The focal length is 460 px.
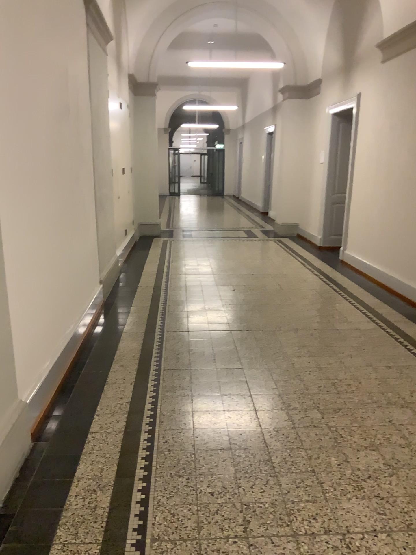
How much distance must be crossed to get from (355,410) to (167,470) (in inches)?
50.8

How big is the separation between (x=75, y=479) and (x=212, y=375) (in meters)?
1.35

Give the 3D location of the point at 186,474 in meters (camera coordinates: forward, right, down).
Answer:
(2.28, -0.10, 1.01)

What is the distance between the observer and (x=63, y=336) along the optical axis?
3391mm

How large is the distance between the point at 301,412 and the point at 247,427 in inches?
15.6

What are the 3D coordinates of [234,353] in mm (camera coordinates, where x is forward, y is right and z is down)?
(3752, 220, 670)

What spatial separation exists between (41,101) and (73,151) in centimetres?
92

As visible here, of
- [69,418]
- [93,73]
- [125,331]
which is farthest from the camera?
[93,73]

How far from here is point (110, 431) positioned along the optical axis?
2.63 m

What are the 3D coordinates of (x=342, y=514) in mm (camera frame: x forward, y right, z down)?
(2047, 603, 1080)

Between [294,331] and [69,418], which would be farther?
[294,331]

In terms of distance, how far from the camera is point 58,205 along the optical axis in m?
3.28

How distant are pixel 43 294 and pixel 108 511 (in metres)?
1.38

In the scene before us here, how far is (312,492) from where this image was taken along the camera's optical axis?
218cm

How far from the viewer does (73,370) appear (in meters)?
3.41

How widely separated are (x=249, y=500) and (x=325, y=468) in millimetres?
472

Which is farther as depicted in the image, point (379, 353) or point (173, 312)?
point (173, 312)

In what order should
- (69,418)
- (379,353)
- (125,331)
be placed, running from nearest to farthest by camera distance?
(69,418) → (379,353) → (125,331)

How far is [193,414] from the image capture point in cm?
284

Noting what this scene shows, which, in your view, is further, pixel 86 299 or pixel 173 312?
pixel 173 312

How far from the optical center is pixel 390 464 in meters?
2.39

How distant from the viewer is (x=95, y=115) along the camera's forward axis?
4.80 meters

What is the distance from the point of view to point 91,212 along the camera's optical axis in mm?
4531
